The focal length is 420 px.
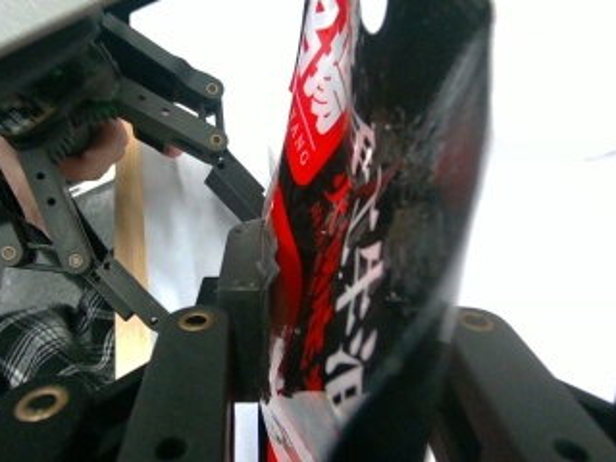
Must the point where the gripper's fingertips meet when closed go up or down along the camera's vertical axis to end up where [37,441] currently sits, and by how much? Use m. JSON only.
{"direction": "down", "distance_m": 0.018}

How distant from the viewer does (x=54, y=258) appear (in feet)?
0.494

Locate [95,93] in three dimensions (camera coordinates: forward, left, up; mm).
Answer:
(159, 85, 55)

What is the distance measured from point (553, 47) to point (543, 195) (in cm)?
9.2

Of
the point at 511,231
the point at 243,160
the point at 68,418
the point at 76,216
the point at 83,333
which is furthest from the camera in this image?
the point at 83,333

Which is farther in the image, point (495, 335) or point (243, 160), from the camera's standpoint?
point (243, 160)

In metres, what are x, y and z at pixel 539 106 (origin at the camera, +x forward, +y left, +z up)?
(0.208, -0.110, 0.059)

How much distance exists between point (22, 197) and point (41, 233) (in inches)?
0.66

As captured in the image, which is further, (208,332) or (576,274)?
(576,274)

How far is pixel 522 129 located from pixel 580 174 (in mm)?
33

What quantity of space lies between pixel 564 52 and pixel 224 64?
0.204 meters

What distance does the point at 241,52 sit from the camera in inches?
11.59

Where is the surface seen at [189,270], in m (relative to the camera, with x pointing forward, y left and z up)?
(0.212, 0.062, -0.020)

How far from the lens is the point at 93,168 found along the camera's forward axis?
189 millimetres

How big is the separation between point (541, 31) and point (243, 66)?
17.7 cm

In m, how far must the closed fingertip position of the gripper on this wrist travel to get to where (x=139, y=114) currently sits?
0.103

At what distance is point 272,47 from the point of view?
0.289m

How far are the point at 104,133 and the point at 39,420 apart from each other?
0.165 meters

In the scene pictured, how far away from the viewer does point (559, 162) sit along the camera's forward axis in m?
0.192

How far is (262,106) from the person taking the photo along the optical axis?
260 millimetres

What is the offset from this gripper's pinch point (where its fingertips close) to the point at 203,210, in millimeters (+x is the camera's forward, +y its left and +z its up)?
(117, 58, 20)

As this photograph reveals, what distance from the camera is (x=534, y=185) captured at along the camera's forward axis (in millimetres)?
189

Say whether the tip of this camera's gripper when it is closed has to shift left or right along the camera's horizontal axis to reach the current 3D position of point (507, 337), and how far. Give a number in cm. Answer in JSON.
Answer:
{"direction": "right", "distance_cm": 3.4}

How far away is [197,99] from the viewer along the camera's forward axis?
0.177 m

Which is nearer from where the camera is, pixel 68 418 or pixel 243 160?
pixel 68 418

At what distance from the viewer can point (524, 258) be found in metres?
0.175

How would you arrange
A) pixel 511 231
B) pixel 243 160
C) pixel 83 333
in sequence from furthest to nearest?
pixel 83 333 → pixel 243 160 → pixel 511 231
